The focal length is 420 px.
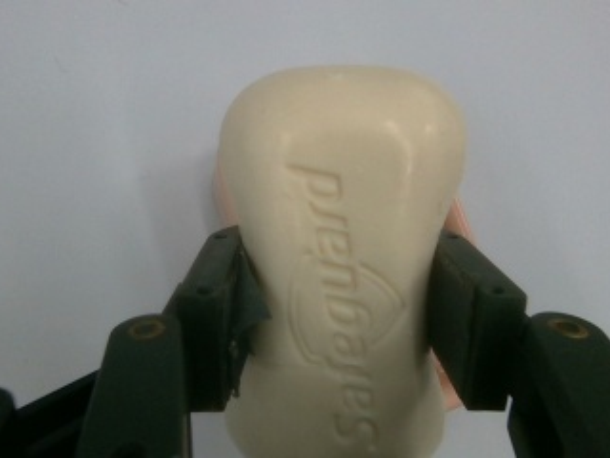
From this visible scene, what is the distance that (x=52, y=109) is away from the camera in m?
0.166

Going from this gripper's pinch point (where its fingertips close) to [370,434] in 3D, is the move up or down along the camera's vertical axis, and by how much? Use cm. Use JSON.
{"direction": "down", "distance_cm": 3.5}

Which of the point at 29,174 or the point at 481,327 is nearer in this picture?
the point at 481,327

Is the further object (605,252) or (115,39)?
(605,252)

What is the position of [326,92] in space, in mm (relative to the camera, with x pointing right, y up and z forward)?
(4, 27, 81)

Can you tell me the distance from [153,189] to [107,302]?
0.048 meters

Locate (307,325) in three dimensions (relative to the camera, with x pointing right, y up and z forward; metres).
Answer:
(0.000, -0.019, 0.083)

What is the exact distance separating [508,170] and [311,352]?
0.166 m

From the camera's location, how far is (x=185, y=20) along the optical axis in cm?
18.4

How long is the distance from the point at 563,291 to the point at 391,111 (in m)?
0.171

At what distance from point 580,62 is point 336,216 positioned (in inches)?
8.80

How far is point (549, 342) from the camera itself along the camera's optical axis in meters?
0.065

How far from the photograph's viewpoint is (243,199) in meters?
0.085

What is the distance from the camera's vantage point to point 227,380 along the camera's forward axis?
0.075 meters

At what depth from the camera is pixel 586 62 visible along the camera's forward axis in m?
0.228

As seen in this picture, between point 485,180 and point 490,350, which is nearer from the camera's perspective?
point 490,350

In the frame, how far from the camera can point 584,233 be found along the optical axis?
20.9 cm

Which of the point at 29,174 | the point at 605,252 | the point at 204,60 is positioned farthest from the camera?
the point at 605,252

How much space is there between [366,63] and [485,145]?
2.78 inches

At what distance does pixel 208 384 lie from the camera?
7.3 cm

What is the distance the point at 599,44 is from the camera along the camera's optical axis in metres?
0.232

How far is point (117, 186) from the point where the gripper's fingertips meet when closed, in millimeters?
101

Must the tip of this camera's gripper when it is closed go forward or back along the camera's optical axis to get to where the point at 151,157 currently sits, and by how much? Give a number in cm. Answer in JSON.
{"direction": "forward", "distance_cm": 5.8}

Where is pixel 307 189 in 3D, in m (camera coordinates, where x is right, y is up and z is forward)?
(0.000, 0.008, 0.080)

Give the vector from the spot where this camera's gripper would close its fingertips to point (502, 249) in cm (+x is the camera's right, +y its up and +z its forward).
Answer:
(8.7, -0.3, 8.5)

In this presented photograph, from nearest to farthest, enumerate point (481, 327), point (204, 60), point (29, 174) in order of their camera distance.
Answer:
point (481, 327) → point (29, 174) → point (204, 60)

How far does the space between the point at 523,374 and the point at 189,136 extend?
0.493 ft
